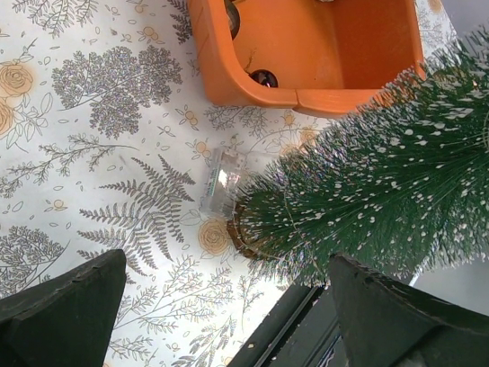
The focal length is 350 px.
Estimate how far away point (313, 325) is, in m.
0.442
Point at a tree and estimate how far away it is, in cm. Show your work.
Position in the image: (404, 187)
Opposite edges: (365, 107), (456, 263)
Size in pixels = sqrt((456 - 365)^2 + (263 - 107)^2) = 181 px
Real size ≈ 9.4 cm
Distance from the camera = focal length * real size / size in pixels = 350 * 9.4 / 181 = 18.2 cm
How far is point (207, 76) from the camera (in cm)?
36.0
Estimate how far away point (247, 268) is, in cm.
40.3
